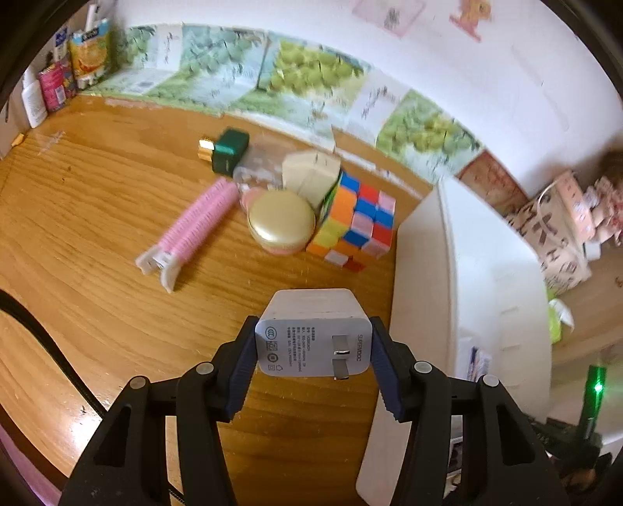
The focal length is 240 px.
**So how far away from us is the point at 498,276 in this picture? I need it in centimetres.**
About 30.1 centimetres from the camera.

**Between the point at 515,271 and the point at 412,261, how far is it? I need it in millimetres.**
Around 236 millimetres, point to point.

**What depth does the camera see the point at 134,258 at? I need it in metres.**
Looks like 0.159 metres.

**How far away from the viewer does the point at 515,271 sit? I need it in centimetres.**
I'd say 27.5 centimetres.

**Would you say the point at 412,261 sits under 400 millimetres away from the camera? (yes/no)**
Yes

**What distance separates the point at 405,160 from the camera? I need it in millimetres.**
About 342 millimetres.

